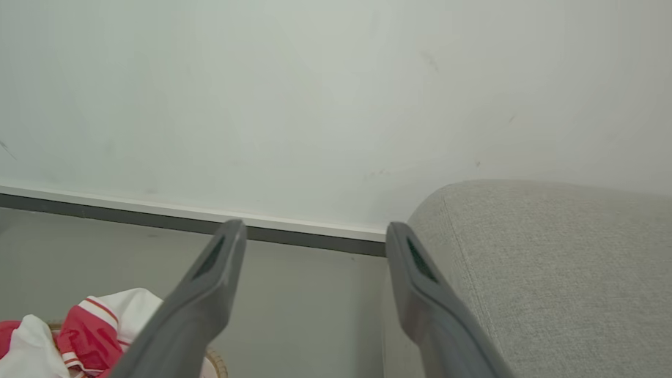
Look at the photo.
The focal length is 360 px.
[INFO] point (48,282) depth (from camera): 25.8 in.
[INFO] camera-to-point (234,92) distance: 26.0 in.
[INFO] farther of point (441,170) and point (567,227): Point (441,170).
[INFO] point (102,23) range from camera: 24.3 in.
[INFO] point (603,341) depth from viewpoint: 9.1 in.
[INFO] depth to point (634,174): 26.3 in.
